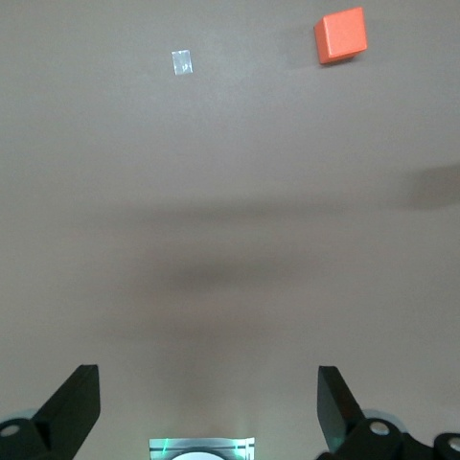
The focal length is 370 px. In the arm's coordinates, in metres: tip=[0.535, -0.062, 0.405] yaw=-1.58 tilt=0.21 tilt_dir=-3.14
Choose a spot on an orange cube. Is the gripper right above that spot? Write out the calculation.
Orange cube: pixel (339, 31)
Spot straight below the gripper: (224, 193)
Gap right in the picture ≈ 0.147 m
Gap up in the picture ≈ 0.209 m
Picture right, in the arm's axes = (cos(yaw), sin(yaw)) = (cos(-1.58), sin(-1.58)) = (-0.009, -1.000)
Picture up, in the arm's axes = (-sin(yaw), cos(yaw)) = (1.000, -0.009)
Move = gap right · picture right + gap up · picture up = 0.147 · (-0.009, -1.000) + 0.209 · (1.000, -0.009) = (0.208, -0.149) m
Goal = tip + move = (0.535, -0.062) + (0.208, -0.149) = (0.743, -0.211) m
Length of the move = √(0.208² + (-0.149)²) = 0.256 m
Lined up (within 0.02 m)? 0.256 ≥ 0.02, so no
